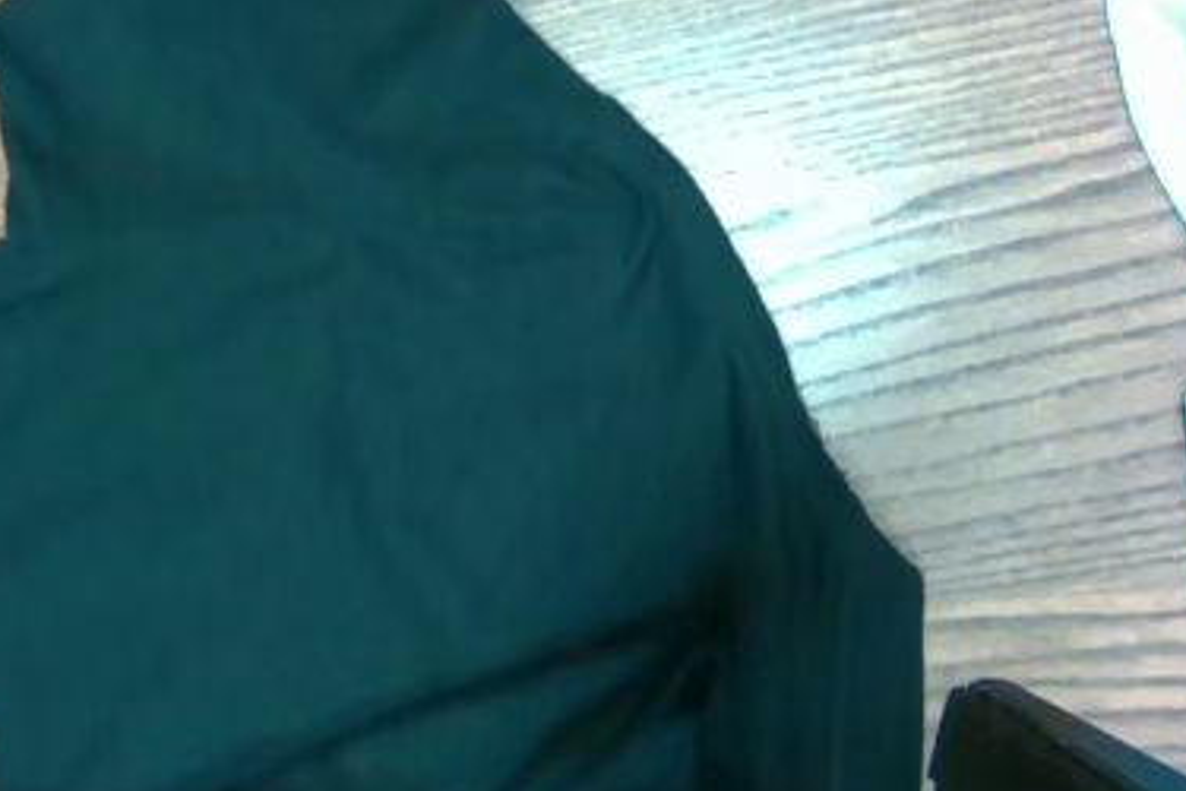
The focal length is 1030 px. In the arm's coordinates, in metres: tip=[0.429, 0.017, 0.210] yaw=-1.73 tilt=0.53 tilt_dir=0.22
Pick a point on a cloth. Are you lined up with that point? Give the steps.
Cloth: pixel (308, 466)
Spot straight below the gripper: (611, 517)
Offset right in the picture ≈ -0.096 m
Offset up in the picture ≈ 0.013 m
Picture right, in the arm's axes = (cos(yaw), sin(yaw)) = (cos(-1.73), sin(-1.73)) = (-0.159, -0.987)
Picture up, in the arm's axes = (-sin(yaw), cos(yaw)) = (0.987, -0.159)
Move = offset right × picture right + offset up × picture up = -0.096 × (-0.159, -0.987) + 0.013 × (0.987, -0.159) = (0.028, 0.093) m
Goal = tip + move = (0.429, 0.017) + (0.028, 0.093) = (0.457, 0.110) m
Distance to move = √(0.028² + 0.093²) = 0.097 m
Lined up (within 0.02 m)? 0.097 ≥ 0.02, so no
